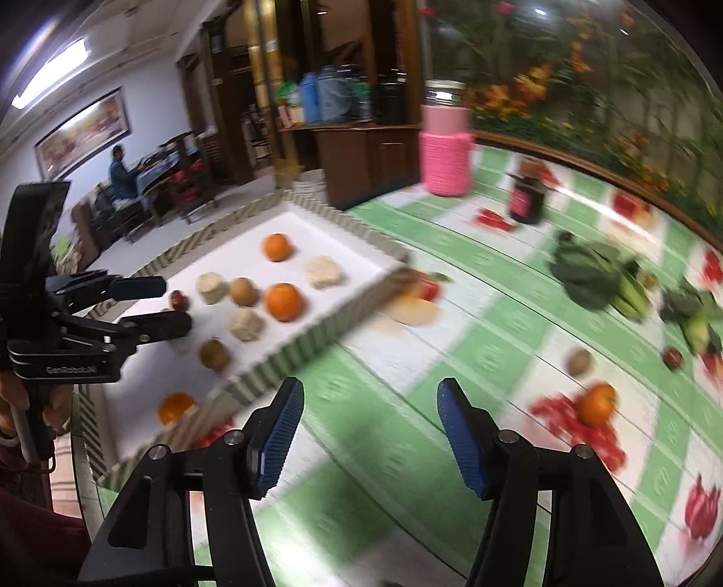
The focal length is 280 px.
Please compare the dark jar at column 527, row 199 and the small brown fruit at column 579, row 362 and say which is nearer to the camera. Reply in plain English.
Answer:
Checking the dark jar at column 527, row 199 against the small brown fruit at column 579, row 362, the one with less depth is the small brown fruit.
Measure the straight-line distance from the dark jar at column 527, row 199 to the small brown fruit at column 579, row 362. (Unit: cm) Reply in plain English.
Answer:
The segment joining the dark jar at column 527, row 199 and the small brown fruit at column 579, row 362 has a length of 24.5cm.
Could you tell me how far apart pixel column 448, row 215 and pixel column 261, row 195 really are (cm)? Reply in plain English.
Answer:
The actual distance between pixel column 448, row 215 and pixel column 261, row 195 is close to 286.3cm.
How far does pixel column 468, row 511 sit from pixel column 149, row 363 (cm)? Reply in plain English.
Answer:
The estimated distance from pixel column 468, row 511 to pixel column 149, row 363 is 28.7cm.
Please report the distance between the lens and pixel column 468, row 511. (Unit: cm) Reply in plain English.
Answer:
In this image, the depth of pixel column 468, row 511 is roughly 12.0cm.
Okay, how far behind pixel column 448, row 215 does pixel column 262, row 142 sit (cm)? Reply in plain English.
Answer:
Relative to the camera, pixel column 262, row 142 is deeper than pixel column 448, row 215 by 323.5cm.
